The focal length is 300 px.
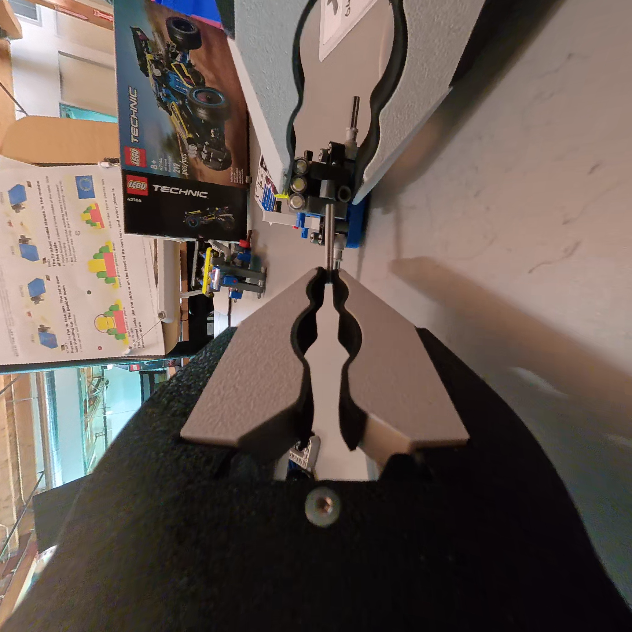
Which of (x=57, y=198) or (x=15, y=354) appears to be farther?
(x=15, y=354)

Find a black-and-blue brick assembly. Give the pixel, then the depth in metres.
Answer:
(326, 195), 0.139 metres

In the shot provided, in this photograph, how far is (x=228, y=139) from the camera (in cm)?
36.8

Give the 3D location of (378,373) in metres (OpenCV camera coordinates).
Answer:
(0.017, 0.015, 0.081)

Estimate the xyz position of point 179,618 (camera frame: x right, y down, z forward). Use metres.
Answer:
(-0.018, 0.040, 0.042)

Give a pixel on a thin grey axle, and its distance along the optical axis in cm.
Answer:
(329,235), 14.2 cm

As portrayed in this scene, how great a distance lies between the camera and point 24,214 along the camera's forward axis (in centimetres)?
43.2

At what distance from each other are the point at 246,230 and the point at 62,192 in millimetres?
276

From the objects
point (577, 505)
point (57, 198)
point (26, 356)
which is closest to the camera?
point (577, 505)

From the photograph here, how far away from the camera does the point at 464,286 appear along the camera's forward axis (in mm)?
119

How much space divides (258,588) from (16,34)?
839.3 centimetres

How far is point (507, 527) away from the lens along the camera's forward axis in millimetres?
48

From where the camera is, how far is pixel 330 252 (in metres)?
0.143

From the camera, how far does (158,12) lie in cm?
32.1

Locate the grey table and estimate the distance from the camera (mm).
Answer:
(526, 180), 96 mm

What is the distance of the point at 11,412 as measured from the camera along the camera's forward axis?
522.8 cm

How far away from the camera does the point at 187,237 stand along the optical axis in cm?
36.7

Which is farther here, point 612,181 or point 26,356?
point 26,356

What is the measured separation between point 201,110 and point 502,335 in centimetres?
41.0

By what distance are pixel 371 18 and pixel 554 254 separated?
17.1cm
